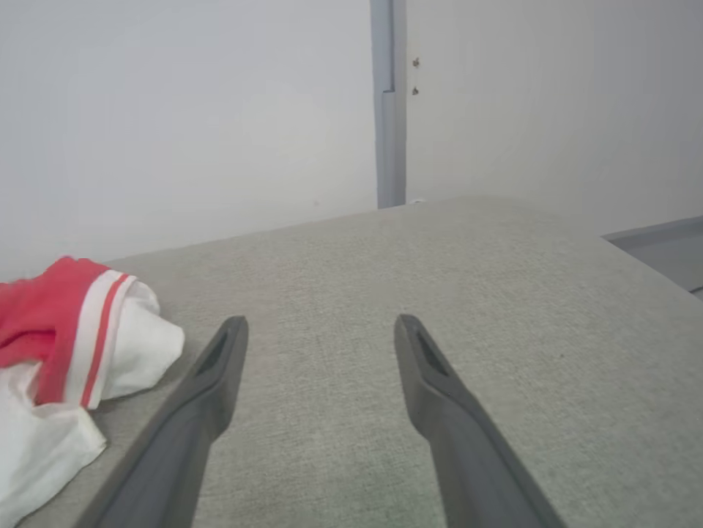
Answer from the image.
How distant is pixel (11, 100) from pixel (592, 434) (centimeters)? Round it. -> approx 63 centimetres
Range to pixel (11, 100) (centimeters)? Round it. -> About 39 centimetres.
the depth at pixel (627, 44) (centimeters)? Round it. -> Pixel (627, 44) sits about 64 centimetres away.
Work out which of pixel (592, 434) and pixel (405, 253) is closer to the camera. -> Pixel (592, 434) is closer.
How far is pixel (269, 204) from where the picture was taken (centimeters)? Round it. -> Somewhere near 55 centimetres.
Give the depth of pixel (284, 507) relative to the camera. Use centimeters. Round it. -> 16 centimetres, roughly.
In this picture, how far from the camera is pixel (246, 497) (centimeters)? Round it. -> 16 centimetres.
